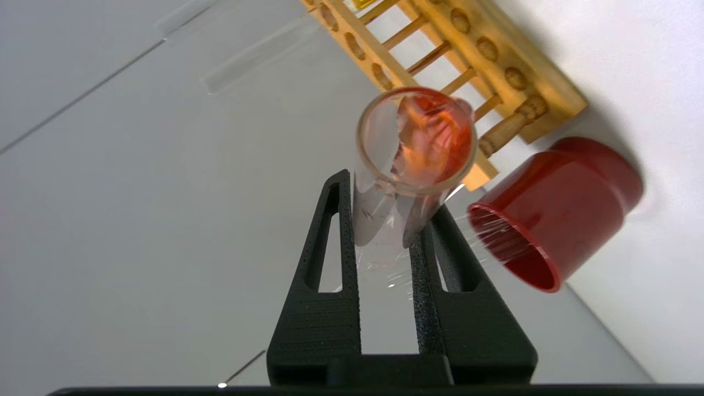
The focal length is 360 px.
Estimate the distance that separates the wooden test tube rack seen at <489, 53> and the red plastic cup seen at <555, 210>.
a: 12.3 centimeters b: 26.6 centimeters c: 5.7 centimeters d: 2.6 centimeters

a

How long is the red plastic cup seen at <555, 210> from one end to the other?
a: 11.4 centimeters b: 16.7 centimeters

a

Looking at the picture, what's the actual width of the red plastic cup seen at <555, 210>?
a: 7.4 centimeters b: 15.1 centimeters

a

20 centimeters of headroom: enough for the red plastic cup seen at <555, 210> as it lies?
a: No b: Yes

b

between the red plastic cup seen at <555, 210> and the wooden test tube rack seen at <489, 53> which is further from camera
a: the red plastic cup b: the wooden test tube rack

b

